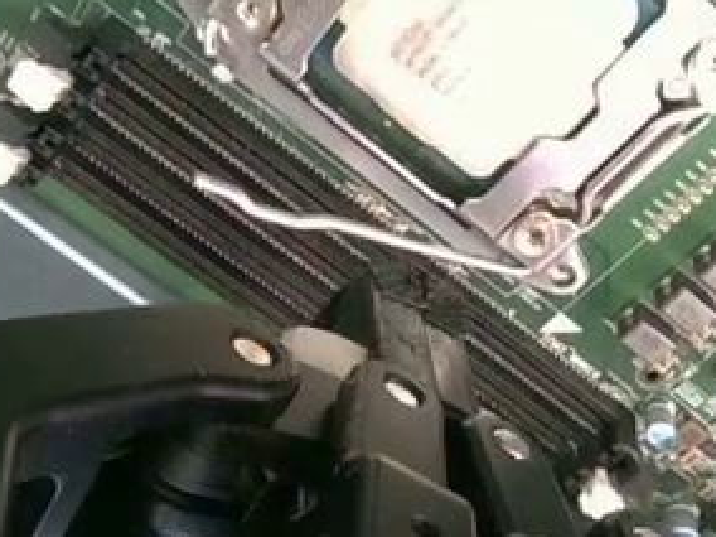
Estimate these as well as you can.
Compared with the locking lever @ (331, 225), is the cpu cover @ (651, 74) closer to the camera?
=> yep
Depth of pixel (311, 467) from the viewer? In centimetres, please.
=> I'd estimate 11.0 centimetres.
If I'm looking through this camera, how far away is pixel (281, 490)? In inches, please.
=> Its depth is about 4.3 inches.
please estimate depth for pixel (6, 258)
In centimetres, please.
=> About 21.4 centimetres from the camera.
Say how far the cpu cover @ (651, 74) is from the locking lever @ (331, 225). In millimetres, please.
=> It comes to 69 millimetres.
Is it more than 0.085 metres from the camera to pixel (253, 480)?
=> yep
